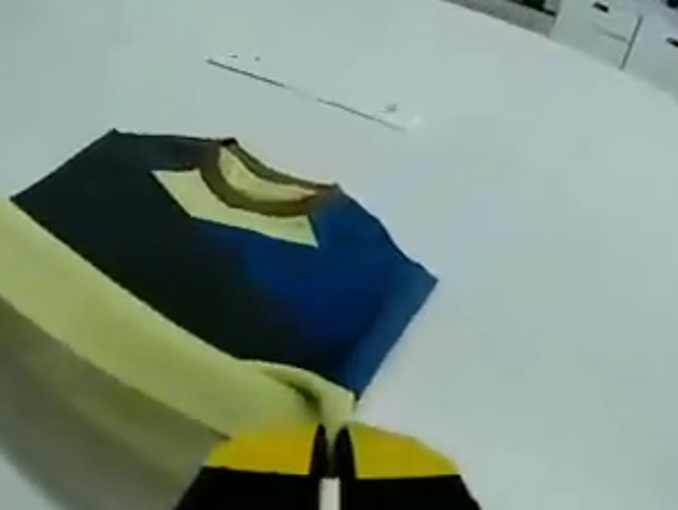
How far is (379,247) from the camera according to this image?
373 mm

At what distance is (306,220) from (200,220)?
0.087 m

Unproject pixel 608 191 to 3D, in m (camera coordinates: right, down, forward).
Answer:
(0.322, -0.068, 0.489)

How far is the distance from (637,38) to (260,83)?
6.726ft

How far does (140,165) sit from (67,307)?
0.290 meters

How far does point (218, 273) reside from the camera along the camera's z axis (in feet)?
1.095

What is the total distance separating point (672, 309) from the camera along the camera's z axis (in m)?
0.370

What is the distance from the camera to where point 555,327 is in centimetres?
34.4

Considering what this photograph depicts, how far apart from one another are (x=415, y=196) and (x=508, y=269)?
112 mm

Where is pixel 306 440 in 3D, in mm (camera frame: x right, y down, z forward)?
(-7, 43, 101)

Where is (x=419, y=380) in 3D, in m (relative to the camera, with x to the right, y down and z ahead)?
(0.054, 0.084, 0.301)

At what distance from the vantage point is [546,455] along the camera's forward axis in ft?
0.882

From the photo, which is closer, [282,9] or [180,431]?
[180,431]

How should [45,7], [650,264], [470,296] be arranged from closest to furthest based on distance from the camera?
[470,296]
[650,264]
[45,7]

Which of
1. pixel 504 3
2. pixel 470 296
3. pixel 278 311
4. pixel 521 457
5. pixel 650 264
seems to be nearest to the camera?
pixel 521 457

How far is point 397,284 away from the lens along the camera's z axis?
1.143 feet

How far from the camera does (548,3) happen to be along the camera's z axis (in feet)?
12.500

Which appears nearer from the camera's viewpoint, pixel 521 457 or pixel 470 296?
pixel 521 457

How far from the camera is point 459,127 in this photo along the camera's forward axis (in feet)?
1.753

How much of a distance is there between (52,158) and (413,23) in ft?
2.192

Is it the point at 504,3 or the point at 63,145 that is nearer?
the point at 63,145

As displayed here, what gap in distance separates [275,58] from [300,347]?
0.451 m

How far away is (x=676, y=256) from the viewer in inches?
16.79
